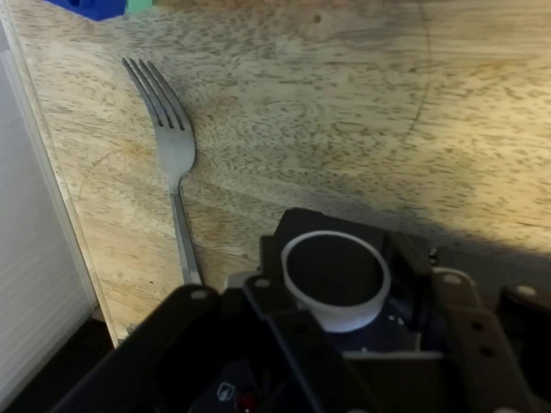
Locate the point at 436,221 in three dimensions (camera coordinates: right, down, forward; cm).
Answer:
(8.1, 0.7, 21.7)

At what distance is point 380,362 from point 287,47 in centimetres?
14.7

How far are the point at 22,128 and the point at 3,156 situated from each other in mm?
118

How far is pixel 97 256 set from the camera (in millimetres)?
343

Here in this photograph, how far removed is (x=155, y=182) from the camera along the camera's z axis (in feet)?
0.894

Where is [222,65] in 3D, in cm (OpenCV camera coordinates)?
(-2.6, -7.0, 21.0)

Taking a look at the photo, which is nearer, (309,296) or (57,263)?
(309,296)

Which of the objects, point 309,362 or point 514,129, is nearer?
point 309,362

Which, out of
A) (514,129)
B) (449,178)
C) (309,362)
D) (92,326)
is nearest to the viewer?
(309,362)

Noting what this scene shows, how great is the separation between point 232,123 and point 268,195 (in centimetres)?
4.7

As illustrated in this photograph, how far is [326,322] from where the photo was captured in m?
0.149

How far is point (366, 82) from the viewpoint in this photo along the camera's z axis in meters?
0.190

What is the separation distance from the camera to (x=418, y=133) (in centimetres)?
19.5

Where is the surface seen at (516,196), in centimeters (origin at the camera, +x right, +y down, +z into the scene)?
(10.9, -0.5, 19.6)

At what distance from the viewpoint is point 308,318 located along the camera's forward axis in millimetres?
101

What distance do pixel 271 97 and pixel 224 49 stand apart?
0.032 meters

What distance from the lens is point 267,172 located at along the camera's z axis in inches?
9.35

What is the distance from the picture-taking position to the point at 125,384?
0.275ft

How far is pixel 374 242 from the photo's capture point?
18.9cm

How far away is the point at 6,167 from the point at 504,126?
160.5 cm

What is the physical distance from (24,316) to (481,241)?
72.39 inches

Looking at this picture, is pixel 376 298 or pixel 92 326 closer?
pixel 376 298

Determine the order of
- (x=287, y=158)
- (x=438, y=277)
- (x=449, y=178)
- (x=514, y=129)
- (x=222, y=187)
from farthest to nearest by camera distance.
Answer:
1. (x=222, y=187)
2. (x=287, y=158)
3. (x=449, y=178)
4. (x=514, y=129)
5. (x=438, y=277)
